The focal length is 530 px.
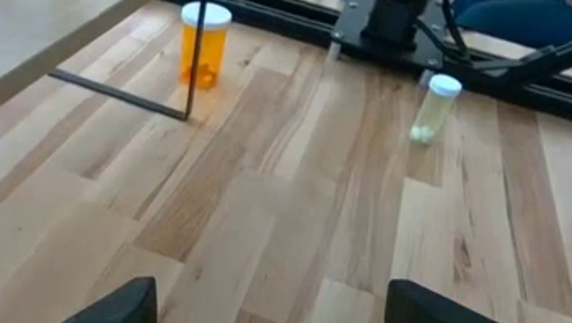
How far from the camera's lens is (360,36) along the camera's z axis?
0.636 metres

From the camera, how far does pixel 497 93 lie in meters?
0.635

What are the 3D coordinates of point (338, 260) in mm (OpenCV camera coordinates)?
(36, 70, 374)

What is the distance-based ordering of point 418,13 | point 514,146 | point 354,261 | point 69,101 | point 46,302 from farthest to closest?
1. point 418,13
2. point 514,146
3. point 69,101
4. point 354,261
5. point 46,302

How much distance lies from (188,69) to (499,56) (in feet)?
1.233

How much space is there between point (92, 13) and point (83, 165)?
0.160m

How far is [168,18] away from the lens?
2.078 ft

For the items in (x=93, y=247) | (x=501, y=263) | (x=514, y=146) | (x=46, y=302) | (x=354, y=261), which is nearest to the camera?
(x=46, y=302)

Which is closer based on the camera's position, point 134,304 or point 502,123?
point 134,304

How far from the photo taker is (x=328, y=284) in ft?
1.159

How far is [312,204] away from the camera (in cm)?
41.6

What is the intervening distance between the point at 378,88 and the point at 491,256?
0.806 feet

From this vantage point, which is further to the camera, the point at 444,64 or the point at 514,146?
the point at 444,64

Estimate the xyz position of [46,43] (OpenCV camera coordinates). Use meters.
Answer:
(-0.109, -0.053, 0.235)

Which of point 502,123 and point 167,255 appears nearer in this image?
point 167,255

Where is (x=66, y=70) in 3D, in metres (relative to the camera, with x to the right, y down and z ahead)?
(-0.210, -0.086, 0.494)

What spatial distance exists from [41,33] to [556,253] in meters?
0.402

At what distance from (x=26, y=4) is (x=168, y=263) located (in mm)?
172

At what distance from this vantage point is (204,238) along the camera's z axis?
1.185 ft

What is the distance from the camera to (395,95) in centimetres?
59.3

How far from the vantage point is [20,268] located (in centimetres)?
30.6

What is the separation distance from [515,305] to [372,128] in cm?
21.6

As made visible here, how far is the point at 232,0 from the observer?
66.8 centimetres
